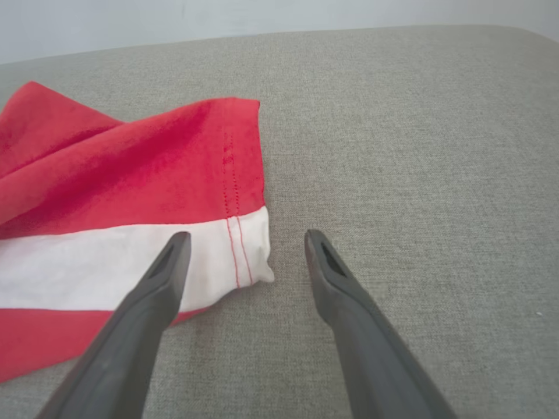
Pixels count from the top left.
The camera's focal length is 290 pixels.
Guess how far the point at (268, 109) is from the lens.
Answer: 220 mm
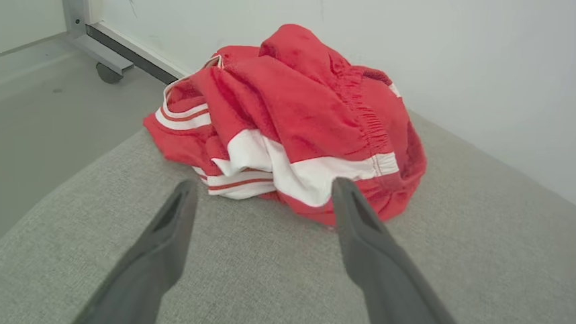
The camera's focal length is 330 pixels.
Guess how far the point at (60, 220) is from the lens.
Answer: 230 mm
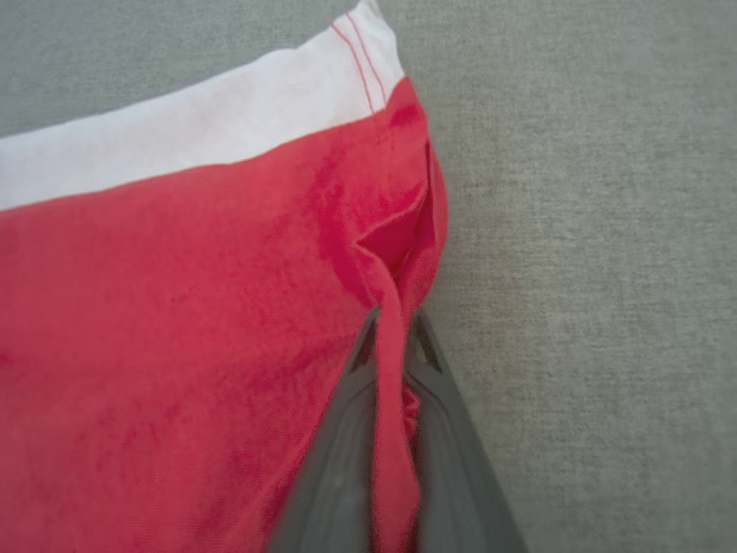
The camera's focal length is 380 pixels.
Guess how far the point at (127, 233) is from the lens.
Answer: 124 mm
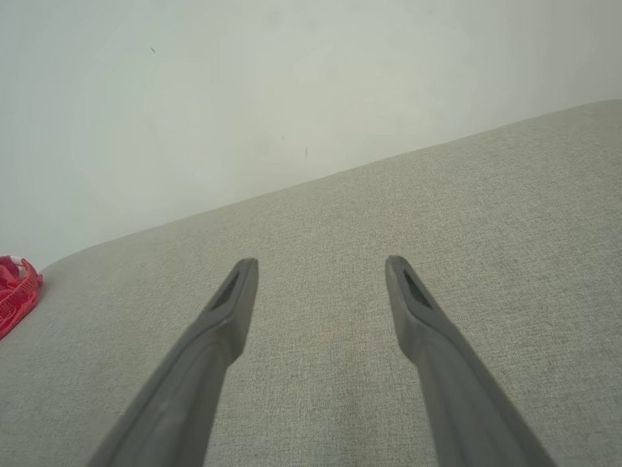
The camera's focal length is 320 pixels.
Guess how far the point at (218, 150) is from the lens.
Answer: 647 mm
